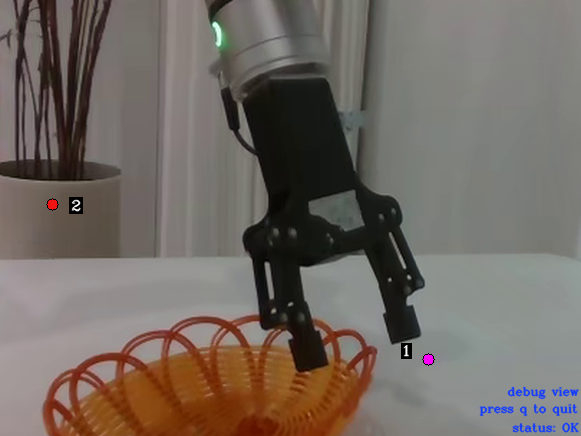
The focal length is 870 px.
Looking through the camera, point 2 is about 1.91 metres away.
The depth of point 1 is 0.57 metres.
